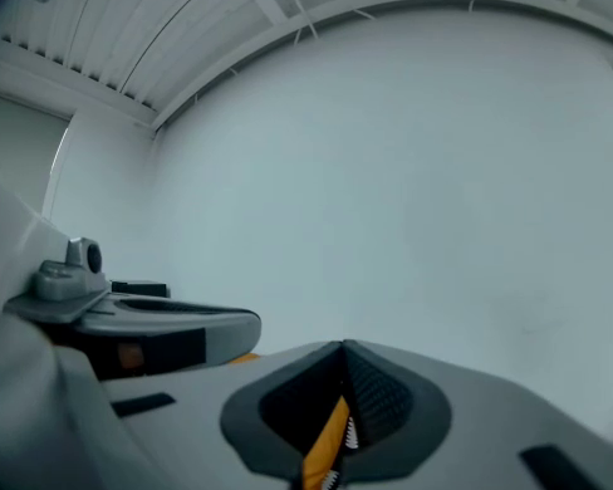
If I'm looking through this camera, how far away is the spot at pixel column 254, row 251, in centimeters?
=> Around 85.4 cm.
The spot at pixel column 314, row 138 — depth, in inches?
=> 29.2 in from the camera.
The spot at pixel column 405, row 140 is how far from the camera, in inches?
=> It's about 21.6 in away.
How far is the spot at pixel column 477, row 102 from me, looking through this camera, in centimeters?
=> Approximately 40.4 cm.
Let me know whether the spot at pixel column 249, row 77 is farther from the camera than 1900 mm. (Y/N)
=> N.
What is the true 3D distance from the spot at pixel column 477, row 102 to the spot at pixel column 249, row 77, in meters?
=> The distance is about 1.329 m.
